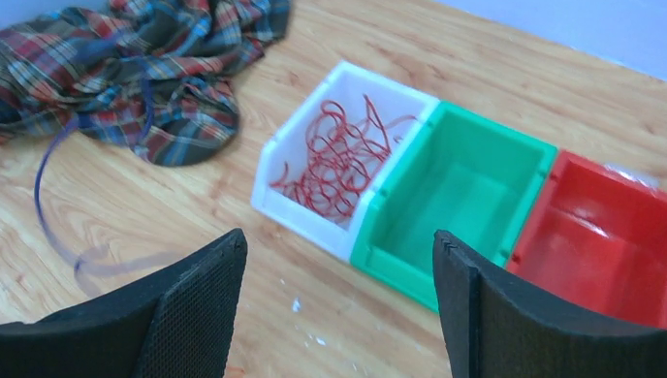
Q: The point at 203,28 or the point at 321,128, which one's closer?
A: point at 321,128
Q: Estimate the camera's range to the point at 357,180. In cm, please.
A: 46.2
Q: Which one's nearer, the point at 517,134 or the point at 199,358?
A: point at 199,358
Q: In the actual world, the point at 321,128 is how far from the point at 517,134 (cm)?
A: 20.0
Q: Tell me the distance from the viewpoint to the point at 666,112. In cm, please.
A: 47.2
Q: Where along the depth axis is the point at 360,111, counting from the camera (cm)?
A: 47.2
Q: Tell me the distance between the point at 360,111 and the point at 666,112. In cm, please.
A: 36.9
